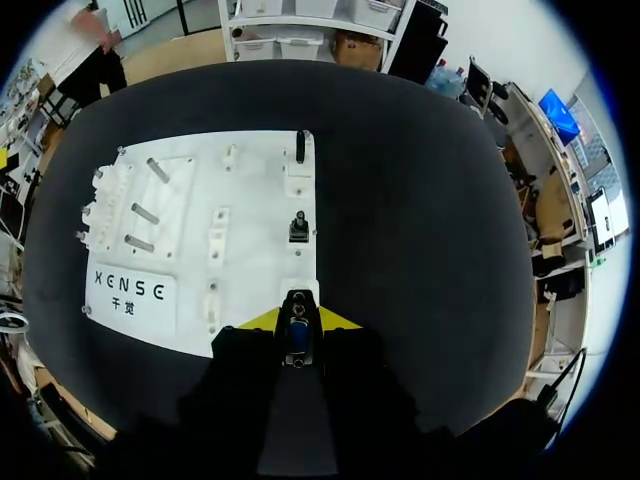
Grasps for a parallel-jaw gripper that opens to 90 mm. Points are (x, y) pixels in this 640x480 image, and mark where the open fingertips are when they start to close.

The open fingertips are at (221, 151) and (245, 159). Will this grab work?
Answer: Yes

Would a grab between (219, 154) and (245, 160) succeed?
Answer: Yes

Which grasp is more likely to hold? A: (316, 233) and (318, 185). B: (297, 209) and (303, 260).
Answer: B

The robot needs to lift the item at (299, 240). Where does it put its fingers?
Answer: [[276, 234], [319, 234]]

